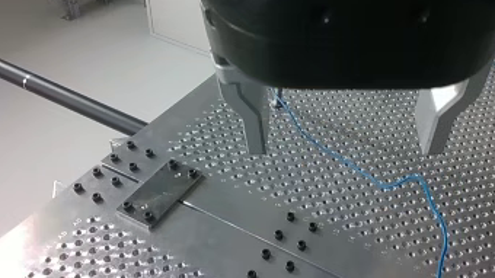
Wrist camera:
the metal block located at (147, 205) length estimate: 3.7 in.
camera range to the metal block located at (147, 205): 20.5 in.
